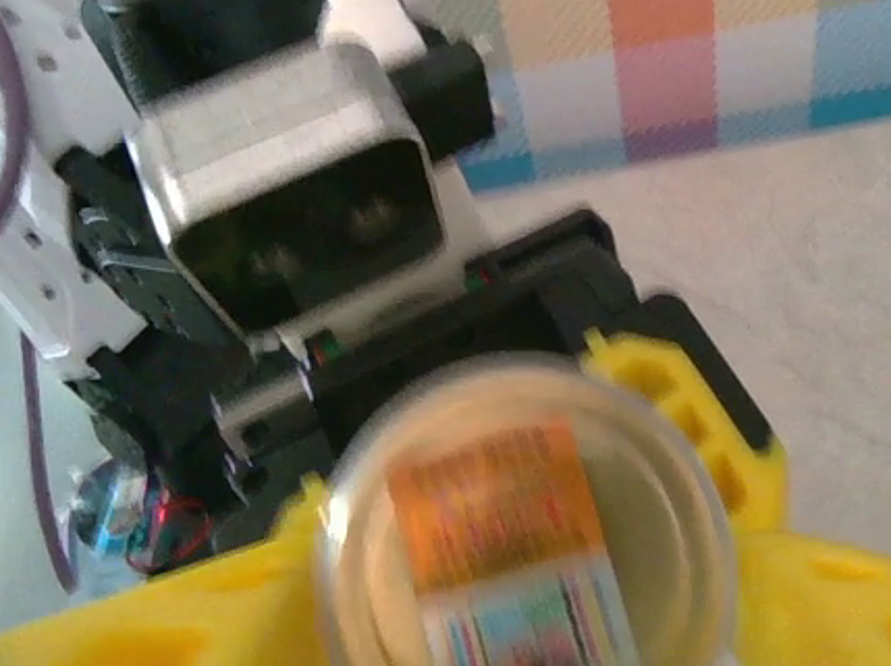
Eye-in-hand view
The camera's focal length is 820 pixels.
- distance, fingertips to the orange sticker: 18 mm
